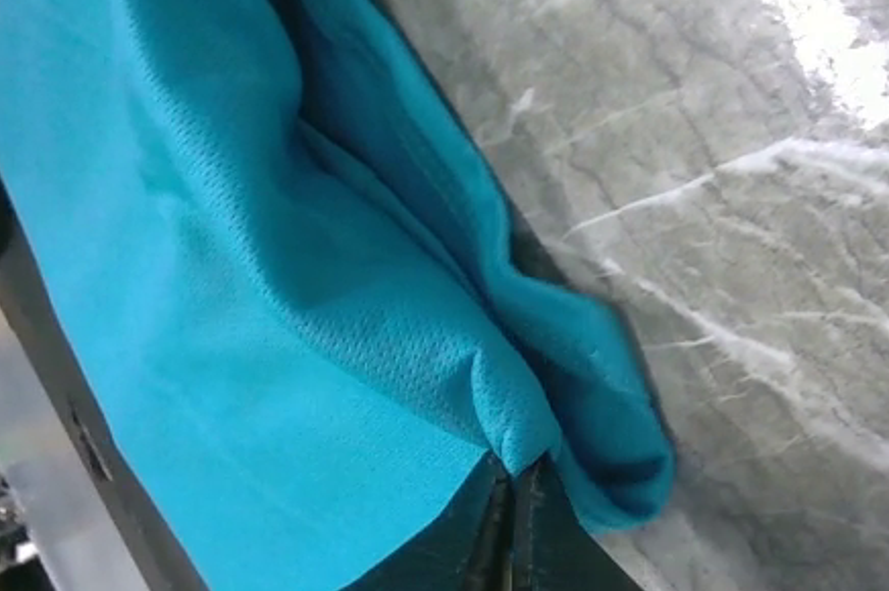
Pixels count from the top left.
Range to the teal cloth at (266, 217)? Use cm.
14.8 cm.
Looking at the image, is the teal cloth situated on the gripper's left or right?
Left.
